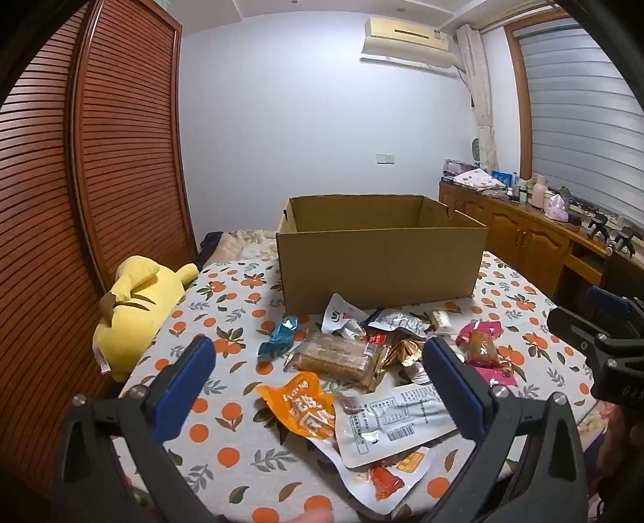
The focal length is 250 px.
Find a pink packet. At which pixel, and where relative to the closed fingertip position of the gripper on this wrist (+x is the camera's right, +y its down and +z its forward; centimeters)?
(483, 350), offset (17.8, 5.6, 8.6)

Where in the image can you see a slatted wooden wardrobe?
[100,160]

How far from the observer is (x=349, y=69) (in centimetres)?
166.1

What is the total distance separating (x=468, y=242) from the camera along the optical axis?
1.018 feet

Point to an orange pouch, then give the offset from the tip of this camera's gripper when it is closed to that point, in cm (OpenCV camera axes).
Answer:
[304,406], offset (-1.3, 8.6, 5.9)

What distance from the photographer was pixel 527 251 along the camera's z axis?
45.09 inches

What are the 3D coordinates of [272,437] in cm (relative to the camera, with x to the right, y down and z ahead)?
(-4.2, 15.2, 17.9)

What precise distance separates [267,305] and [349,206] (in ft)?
0.903

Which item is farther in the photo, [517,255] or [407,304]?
[517,255]

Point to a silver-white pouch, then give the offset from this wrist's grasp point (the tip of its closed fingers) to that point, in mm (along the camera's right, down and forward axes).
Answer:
(398, 422), offset (64, 92, 36)

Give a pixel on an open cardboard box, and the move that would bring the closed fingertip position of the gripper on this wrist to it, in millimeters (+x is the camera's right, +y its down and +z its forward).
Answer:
[378, 257], offset (75, -47, 180)

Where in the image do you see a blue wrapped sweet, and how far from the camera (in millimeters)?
[279,336], 279 millimeters

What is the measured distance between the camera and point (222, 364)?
0.260m

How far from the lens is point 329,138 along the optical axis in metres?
1.950

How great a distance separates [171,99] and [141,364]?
1281 mm

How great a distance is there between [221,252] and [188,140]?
153.9 cm

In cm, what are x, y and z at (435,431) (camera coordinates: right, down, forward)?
(9.7, 13.7, 15.6)

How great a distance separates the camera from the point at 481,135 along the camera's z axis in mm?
1613

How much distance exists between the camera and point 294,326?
29.3 cm

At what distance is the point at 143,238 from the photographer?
0.804 m

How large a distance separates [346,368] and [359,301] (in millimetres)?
125

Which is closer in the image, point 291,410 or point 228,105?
point 291,410
